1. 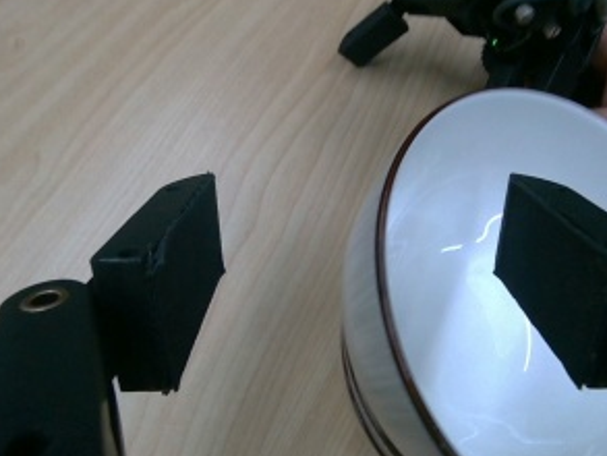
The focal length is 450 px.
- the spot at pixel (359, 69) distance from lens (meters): 0.282
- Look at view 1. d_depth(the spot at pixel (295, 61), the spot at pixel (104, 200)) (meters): 0.041
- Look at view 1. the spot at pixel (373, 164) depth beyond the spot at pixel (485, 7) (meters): 0.055
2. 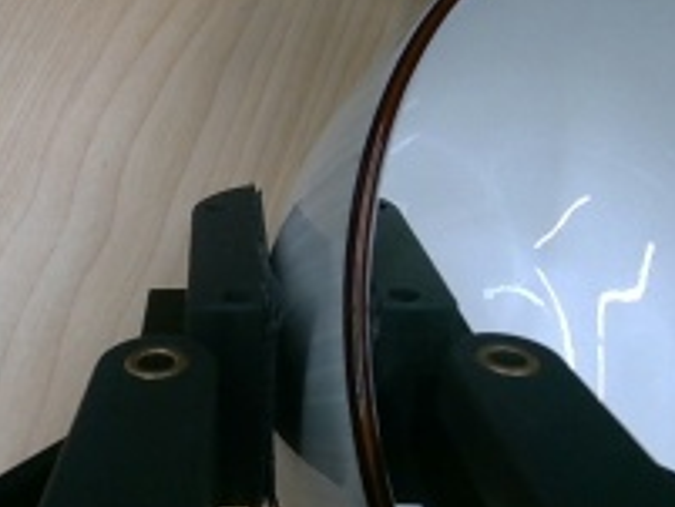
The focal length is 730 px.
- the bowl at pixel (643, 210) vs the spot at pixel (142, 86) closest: bowl at pixel (643, 210)
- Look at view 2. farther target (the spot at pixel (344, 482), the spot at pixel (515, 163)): spot at pixel (515, 163)
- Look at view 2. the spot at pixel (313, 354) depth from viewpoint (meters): 0.090
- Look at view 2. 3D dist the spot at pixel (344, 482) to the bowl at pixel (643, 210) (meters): 0.128
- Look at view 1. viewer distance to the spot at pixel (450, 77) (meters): 0.281
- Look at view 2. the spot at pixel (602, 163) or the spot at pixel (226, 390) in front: spot at pixel (226, 390)
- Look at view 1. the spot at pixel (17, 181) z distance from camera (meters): 0.246
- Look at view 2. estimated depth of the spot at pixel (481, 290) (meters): 0.177
